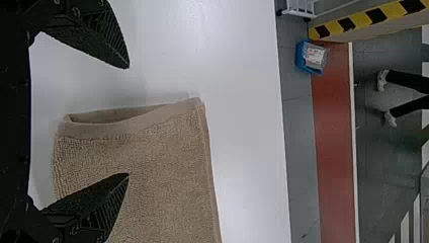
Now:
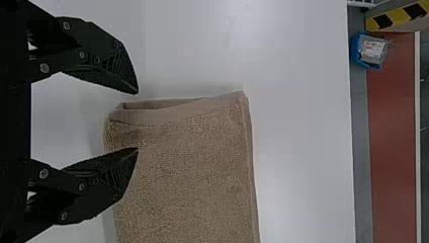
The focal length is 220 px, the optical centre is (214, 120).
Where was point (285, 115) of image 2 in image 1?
[213, 115]
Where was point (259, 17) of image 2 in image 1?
[180, 10]
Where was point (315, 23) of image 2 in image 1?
[243, 22]
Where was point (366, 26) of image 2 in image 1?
[309, 35]
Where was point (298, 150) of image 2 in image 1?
[229, 151]
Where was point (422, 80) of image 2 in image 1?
[355, 85]
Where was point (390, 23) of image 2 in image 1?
[328, 33]
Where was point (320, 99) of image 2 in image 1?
[250, 98]
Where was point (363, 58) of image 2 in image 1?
[307, 63]
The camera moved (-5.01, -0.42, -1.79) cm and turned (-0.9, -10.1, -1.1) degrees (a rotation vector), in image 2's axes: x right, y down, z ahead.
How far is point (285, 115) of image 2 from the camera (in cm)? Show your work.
Same point in image 1: (213, 115)
Lens distortion: small
Without the rotation = (213, 115) rotated by (0.9, 10.1, 1.1) degrees = (252, 112)
Disparity in x = 252 − 285 = -33 px
Pixels from centre = 252 − 214 = 38 px
Depth = (focal length × move right − pixels from centre × move ahead) / disparity = (220 × (-5.01) − 38 × (-1.79)) / (-33) = (-1102.2 − (-68.02)) / (-33) = -1034.18 / (-33) = 31.3 cm
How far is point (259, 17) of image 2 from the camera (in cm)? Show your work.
Same point in image 1: (180, 10)
Lens distortion: small
Without the rotation = (180, 10) rotated by (0.9, 10.1, 1.1) degrees = (221, 7)
Disparity in x = 221 − 259 = -38 px
Pixels from centre = 221 − 214 = 7 px
Depth = (focal length × move right − pixels from centre × move ahead) / disparity = (220 × (-5.01) − 7 × (-1.79)) / (-38) = (-1102.2 − (-12.53)) / (-38) = -1089.67 / (-38) = 28.7 cm
